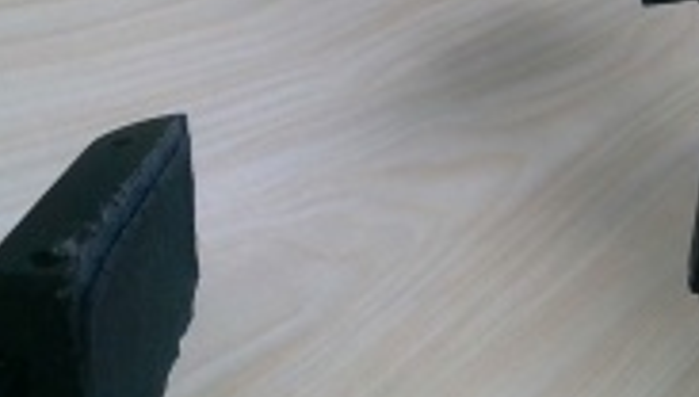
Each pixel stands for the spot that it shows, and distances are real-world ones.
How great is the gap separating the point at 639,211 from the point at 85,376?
1.059ft

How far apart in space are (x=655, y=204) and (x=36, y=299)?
0.337m

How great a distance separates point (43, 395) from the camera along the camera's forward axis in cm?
7.0

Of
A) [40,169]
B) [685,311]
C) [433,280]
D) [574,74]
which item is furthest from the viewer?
[574,74]

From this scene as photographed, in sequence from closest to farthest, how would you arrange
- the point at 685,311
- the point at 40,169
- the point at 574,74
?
the point at 40,169
the point at 685,311
the point at 574,74

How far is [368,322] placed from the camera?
0.273 metres

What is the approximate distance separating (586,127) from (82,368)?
0.331m

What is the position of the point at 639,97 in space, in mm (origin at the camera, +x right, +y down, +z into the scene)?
(143, -50, 401)

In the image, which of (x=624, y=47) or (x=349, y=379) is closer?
(x=349, y=379)

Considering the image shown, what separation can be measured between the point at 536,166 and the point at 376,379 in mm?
128

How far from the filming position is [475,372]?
28.0cm

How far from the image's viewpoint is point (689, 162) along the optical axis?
1.284ft

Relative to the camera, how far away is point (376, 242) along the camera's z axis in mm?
290

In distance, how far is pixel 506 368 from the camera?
0.939 ft

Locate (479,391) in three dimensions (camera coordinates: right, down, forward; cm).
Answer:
(4.3, 6.3, 27.7)

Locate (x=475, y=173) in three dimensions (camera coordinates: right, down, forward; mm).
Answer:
(50, -10, 327)

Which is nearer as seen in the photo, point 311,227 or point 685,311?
point 311,227

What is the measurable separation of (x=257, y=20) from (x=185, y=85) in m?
0.048

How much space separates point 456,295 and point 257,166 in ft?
0.270

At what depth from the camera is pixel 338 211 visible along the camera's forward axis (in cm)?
29.0

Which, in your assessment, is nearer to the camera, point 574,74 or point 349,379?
point 349,379

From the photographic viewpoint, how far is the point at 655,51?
16.90 inches

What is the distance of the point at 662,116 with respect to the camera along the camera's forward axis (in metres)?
0.402
